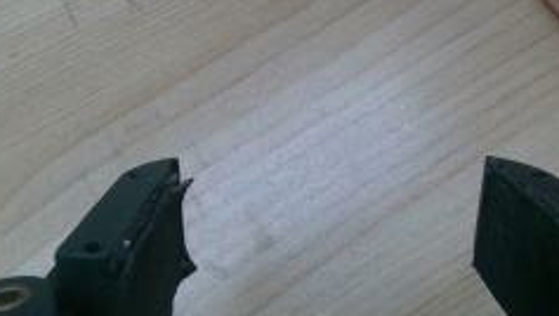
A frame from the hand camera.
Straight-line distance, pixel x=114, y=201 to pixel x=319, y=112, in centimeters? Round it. 9 cm.
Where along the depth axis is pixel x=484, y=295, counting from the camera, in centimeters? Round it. 15 cm.
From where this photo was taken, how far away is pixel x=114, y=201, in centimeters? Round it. 8 cm.
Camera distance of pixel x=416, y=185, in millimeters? 156 mm.
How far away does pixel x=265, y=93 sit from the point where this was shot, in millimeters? 167 mm.
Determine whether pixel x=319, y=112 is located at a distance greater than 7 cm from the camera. Yes.
